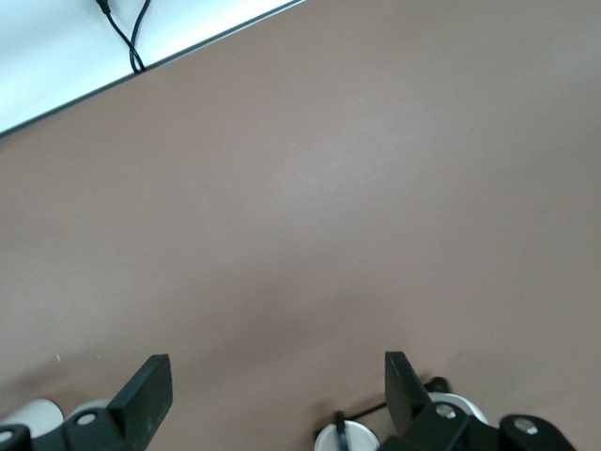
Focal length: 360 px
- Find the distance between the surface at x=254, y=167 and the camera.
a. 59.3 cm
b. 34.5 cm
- a. 59.3 cm
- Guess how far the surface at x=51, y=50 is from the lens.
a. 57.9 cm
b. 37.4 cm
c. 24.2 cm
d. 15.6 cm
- a. 57.9 cm
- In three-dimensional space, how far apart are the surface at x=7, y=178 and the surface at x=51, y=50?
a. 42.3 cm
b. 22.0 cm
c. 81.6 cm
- b. 22.0 cm
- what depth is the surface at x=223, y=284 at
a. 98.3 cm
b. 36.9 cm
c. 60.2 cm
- c. 60.2 cm
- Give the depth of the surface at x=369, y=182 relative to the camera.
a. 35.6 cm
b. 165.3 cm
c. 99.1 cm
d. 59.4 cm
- d. 59.4 cm
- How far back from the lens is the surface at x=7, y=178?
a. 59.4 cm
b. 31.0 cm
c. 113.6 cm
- a. 59.4 cm
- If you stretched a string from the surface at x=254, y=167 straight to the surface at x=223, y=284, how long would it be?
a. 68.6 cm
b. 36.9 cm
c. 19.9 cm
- c. 19.9 cm
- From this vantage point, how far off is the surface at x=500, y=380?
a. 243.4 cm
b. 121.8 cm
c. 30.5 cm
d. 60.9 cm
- d. 60.9 cm
